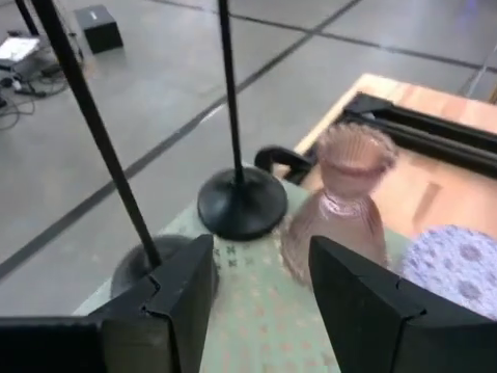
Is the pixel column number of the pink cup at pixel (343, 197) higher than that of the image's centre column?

yes

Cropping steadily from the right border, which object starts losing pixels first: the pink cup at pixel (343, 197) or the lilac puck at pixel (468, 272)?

the lilac puck

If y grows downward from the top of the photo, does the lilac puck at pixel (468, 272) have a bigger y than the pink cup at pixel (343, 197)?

yes

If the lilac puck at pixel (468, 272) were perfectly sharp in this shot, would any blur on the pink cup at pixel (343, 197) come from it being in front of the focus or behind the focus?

behind the focus

